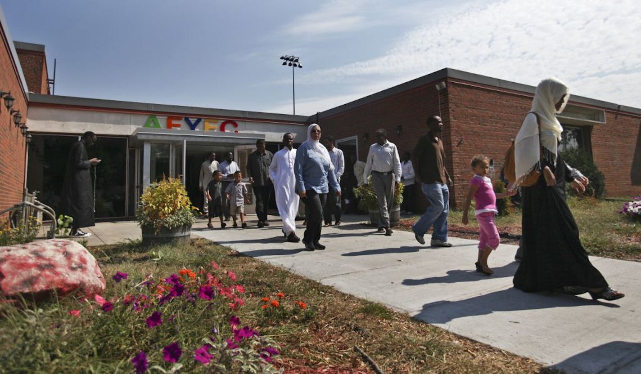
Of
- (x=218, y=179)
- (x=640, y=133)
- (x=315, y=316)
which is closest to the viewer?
(x=315, y=316)

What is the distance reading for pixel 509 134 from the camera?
12086mm

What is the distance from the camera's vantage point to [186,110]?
44.4 ft

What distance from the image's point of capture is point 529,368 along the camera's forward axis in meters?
2.02

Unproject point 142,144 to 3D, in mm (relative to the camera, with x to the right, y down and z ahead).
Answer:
(-5847, -1415, 12594)

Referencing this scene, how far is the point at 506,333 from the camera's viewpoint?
249 centimetres

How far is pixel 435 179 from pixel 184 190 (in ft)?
12.4

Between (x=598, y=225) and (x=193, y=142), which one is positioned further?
(x=193, y=142)

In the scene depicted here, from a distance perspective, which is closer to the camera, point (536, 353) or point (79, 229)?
point (536, 353)

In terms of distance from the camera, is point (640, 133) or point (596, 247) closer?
point (596, 247)

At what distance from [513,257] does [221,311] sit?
3.93m

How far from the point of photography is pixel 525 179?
3.43 metres

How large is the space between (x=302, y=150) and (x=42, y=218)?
919 cm

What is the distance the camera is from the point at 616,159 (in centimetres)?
1672

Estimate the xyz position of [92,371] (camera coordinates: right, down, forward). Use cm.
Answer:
(-89, 72, 149)

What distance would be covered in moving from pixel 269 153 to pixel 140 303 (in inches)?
280

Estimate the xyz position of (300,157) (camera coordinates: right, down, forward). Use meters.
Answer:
(-0.30, -0.44, 5.65)

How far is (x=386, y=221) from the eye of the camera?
23.0ft

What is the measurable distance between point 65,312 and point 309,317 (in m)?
1.47

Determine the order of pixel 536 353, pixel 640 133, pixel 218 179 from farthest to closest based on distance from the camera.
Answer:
pixel 640 133
pixel 218 179
pixel 536 353

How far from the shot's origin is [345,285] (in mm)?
3686

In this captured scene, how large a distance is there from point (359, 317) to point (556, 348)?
1.22 m

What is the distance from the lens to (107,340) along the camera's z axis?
1792 mm
